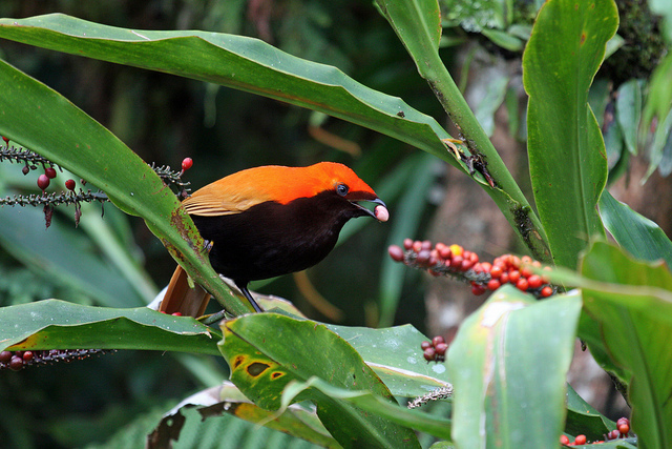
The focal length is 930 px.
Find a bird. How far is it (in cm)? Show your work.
Position in the image: (271, 225)
Edge pixels: (162, 301), (363, 181)
Size in the image = sqrt((363 - 162)^2 + (301 - 181)^2) = 234 px
Actual size: about 23.2 cm
Distance from the camera = focal length * actual size / size in the image = 930 * 23.2 / 234 = 92.2 cm
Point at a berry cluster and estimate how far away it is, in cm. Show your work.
Position in the image: (474, 266)
Edge pixels: (387, 249), (553, 289)
Size in the image = sqrt((553 - 387)^2 + (289 - 249)^2) = 171 px
Actual size: about 13.3 cm
Distance from the camera = focal length * actual size / size in the image = 930 * 13.3 / 171 = 72.3 cm
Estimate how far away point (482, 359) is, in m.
0.562
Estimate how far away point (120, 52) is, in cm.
69.2
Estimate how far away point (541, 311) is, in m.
0.563
